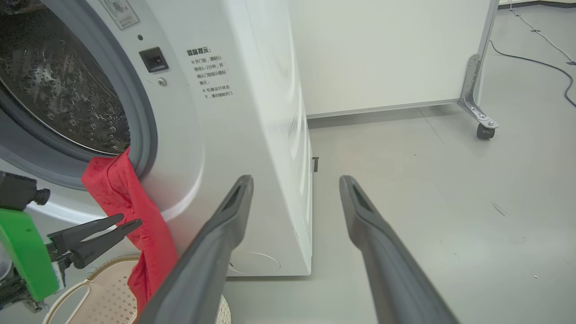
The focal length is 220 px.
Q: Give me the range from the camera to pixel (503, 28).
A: The camera is 1691 mm from pixel (503, 28).
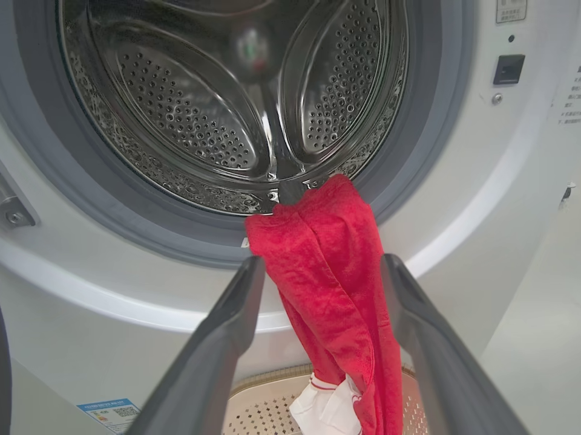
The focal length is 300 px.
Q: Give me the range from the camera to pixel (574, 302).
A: The camera is 522 mm from pixel (574, 302).
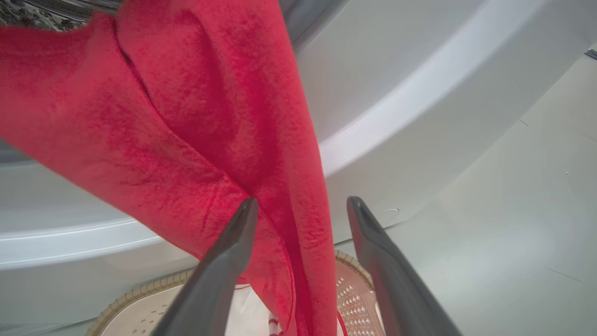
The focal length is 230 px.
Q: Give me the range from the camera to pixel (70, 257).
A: The camera is 136 mm from pixel (70, 257).
